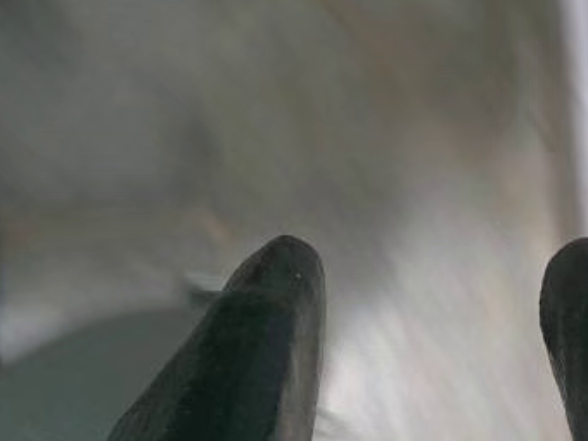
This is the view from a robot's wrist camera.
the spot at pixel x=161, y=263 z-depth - 63cm
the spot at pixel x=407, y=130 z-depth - 61cm
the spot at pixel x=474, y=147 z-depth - 61cm
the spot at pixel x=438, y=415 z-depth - 63cm
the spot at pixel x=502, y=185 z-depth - 61cm
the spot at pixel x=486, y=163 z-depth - 61cm
